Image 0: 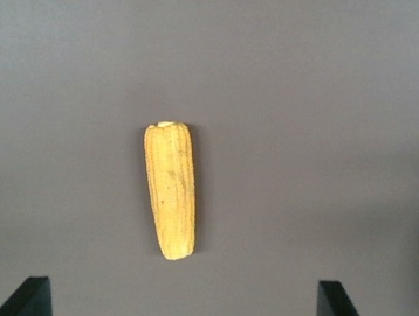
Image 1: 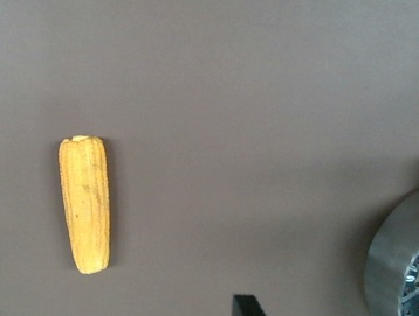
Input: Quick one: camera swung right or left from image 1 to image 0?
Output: left
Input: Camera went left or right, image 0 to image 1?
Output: right
